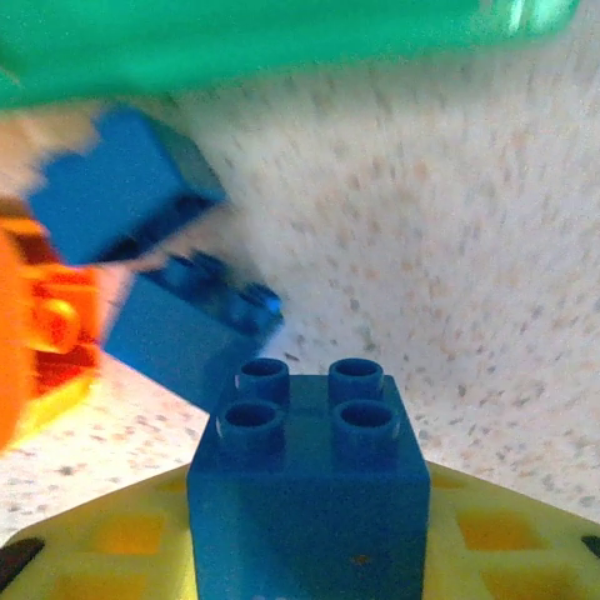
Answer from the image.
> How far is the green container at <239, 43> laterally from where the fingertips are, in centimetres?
Left: 1.3 cm
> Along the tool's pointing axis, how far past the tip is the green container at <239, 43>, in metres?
0.031 m
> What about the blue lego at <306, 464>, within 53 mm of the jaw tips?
Yes
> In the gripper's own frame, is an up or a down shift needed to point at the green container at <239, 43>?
Up
